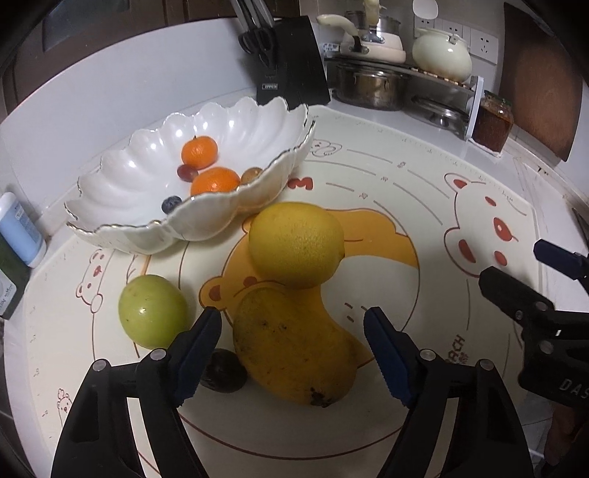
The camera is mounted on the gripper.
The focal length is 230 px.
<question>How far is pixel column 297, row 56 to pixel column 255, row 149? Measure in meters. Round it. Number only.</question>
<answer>0.25</answer>
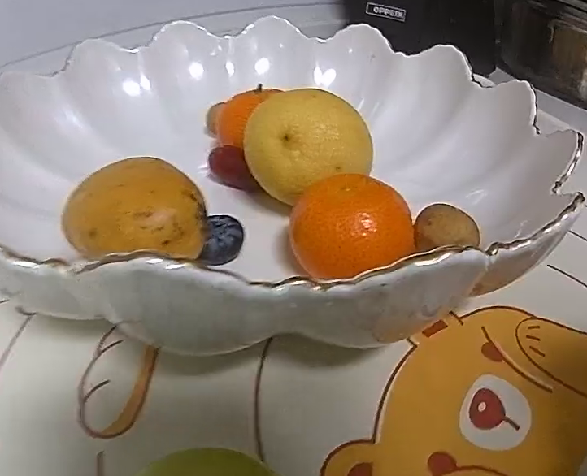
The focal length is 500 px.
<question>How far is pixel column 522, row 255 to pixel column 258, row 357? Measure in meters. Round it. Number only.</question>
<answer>0.09</answer>
